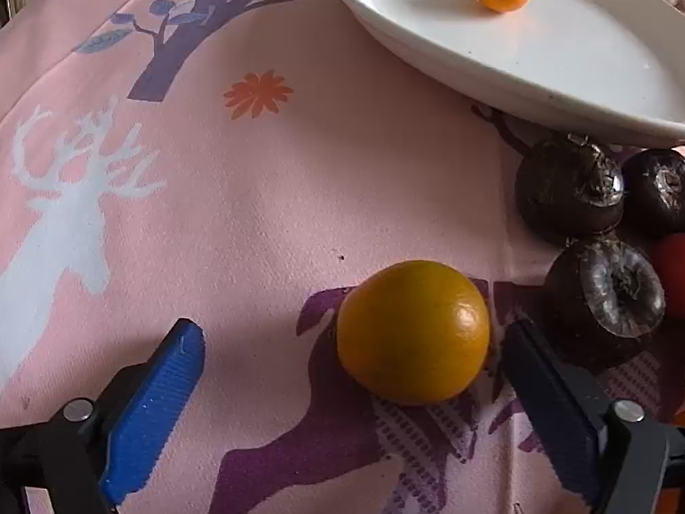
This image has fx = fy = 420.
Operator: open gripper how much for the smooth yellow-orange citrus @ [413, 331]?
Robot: 3.7 cm
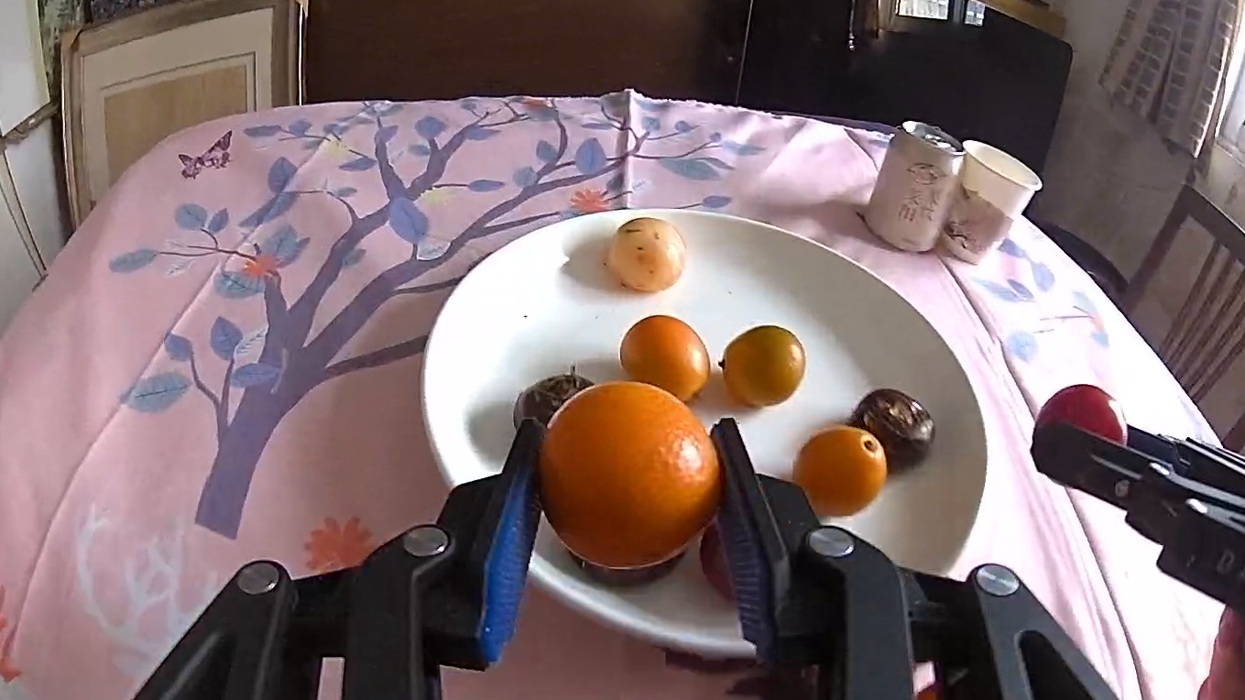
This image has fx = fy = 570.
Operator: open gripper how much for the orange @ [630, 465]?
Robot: 3.4 cm
